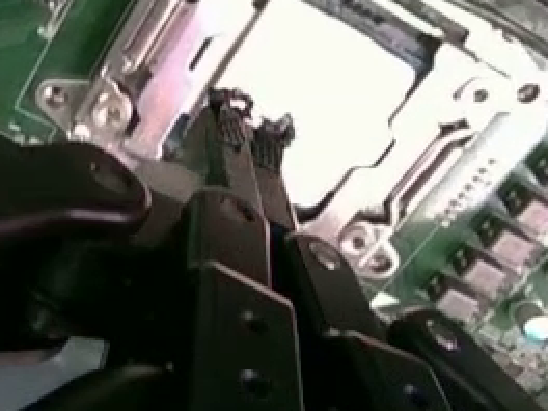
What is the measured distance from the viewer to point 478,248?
0.715ft

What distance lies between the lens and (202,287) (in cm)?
9.6

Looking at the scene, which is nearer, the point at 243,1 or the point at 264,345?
the point at 264,345

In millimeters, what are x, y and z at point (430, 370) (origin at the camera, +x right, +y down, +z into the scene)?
(19, 21, 106)

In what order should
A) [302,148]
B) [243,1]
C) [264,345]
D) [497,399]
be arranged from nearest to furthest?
1. [264,345]
2. [497,399]
3. [243,1]
4. [302,148]

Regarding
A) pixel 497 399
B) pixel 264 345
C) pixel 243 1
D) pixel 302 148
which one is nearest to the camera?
pixel 264 345

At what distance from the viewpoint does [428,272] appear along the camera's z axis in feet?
0.74

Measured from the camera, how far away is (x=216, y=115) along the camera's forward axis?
6.23 inches

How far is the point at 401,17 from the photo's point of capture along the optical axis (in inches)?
7.09

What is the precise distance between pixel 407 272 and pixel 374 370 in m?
0.13

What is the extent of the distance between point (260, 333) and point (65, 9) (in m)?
0.11

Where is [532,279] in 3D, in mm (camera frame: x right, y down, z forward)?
(68, 20, 229)

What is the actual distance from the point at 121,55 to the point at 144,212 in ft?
0.25

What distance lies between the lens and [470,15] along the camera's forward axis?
0.19 m

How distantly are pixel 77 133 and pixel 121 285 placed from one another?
79 millimetres

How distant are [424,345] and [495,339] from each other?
12.6cm

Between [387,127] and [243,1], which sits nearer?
[243,1]

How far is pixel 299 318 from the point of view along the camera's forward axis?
0.378ft

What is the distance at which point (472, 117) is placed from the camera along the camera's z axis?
194 mm

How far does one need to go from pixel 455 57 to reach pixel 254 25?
45 millimetres

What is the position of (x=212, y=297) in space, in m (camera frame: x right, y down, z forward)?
(-0.007, 0.011, 0.096)

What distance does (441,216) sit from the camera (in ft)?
0.71

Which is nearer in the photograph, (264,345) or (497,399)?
(264,345)
